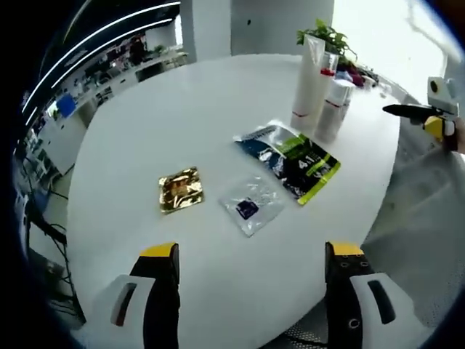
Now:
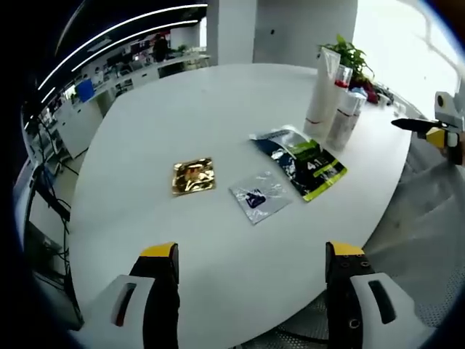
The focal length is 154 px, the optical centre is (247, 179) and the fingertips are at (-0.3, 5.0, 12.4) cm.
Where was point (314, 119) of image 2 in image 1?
[302, 112]
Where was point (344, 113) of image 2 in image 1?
[333, 103]
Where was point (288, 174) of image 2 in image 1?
[279, 176]
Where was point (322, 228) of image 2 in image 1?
[319, 231]
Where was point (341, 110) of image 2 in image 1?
[330, 101]
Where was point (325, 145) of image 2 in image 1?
[314, 138]
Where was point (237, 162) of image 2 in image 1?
[224, 169]
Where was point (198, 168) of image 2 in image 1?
[183, 180]
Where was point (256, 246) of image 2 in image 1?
[254, 259]
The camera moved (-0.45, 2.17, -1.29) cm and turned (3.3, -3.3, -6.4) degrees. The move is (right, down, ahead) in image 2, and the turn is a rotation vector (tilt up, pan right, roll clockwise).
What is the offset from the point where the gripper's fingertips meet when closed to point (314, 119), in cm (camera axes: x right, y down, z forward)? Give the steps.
Same point in image 1: (302, 112)
Lens distortion: too large to triangulate
Depth by eye: about 27.0 cm
Right of the camera: about 13.5 cm
Down from the camera: about -11.9 cm
From the fingertips = (right, down, depth) - fingertips = (13.5, -11.9, 27.0) - (-0.3, 5.0, 12.4) = (13.8, -16.9, 14.6) cm
Is that point where the fingertips would close? no
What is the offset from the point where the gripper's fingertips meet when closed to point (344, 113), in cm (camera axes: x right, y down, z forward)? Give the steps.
Same point in image 1: (333, 103)
Lens distortion: too large to triangulate
Depth by eye: about 21.5 cm
Right of the camera: about 17.1 cm
Down from the camera: about -11.7 cm
From the fingertips = (right, down, depth) - fingertips = (17.1, -11.7, 21.5) - (-0.3, 5.0, 12.4) = (17.4, -16.7, 9.1) cm
Is that point where the fingertips would close? no
